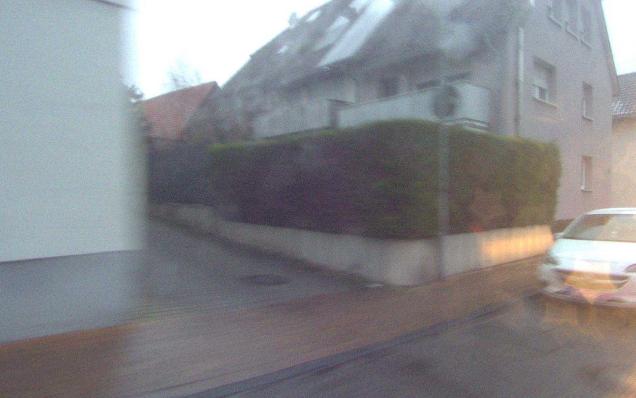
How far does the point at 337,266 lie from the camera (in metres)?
8.57

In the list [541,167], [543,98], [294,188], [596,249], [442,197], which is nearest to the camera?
[596,249]

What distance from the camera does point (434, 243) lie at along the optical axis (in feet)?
25.5

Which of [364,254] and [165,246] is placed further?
[165,246]

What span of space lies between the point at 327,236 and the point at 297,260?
2.90ft

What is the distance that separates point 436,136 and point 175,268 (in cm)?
519

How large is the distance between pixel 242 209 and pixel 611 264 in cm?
791

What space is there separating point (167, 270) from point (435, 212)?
482 cm

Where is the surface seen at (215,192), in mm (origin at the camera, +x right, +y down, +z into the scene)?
(-2887, -173, 11967)

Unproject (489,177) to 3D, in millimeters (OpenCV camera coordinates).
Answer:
(3448, -424, 8775)

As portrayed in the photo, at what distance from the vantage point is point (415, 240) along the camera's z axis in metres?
7.51

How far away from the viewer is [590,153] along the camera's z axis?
56.3 ft

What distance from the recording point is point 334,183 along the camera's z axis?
8.48 meters

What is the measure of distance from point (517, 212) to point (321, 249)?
4667 millimetres

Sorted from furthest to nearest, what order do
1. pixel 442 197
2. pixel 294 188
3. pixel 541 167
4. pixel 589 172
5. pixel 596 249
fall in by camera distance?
pixel 589 172
pixel 541 167
pixel 294 188
pixel 442 197
pixel 596 249

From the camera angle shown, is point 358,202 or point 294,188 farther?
point 294,188

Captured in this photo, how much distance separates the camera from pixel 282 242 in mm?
10019

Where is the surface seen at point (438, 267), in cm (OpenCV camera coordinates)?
(219, 120, 788)

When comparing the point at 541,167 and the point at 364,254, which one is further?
the point at 541,167

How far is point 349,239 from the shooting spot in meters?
8.36

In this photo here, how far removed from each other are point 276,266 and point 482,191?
170 inches

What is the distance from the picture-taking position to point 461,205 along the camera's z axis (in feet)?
27.0

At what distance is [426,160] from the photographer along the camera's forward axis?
7410mm
